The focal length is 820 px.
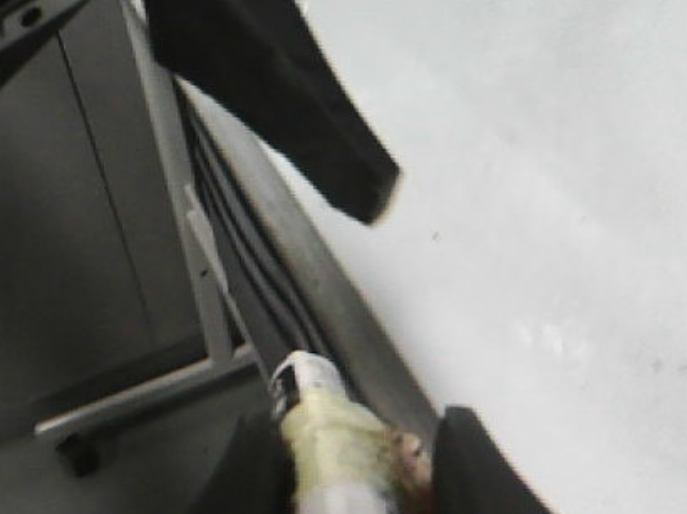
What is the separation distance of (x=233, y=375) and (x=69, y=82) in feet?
1.85

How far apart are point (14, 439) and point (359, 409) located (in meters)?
1.28

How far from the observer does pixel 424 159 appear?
12.41 inches

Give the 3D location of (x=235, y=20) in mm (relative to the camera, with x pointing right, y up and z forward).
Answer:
(-22, 47, 164)

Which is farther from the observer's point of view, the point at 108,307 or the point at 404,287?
the point at 108,307

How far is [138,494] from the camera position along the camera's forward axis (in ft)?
4.00

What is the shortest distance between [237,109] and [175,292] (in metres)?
1.03

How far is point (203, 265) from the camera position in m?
1.13

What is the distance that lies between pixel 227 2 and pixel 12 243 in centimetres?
95.3

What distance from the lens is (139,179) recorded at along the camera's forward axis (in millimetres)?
1037

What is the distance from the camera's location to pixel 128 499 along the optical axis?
1.22 m

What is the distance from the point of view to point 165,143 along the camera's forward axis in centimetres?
97.1

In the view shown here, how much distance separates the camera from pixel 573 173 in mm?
269

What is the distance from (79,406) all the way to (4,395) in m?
0.11

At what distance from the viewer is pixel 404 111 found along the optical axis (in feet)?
1.09

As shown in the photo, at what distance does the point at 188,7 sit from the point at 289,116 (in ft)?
0.10

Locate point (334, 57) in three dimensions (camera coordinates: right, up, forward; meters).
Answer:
(-0.004, 0.090, 0.372)

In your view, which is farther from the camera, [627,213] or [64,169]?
[64,169]

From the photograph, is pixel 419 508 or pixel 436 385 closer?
pixel 419 508

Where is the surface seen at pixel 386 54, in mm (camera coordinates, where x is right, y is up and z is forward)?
(18, 86, 347)

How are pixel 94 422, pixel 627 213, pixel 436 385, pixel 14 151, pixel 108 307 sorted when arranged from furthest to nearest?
pixel 94 422 > pixel 108 307 > pixel 14 151 > pixel 436 385 > pixel 627 213

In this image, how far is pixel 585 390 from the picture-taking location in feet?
0.80

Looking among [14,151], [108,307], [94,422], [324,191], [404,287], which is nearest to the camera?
[324,191]
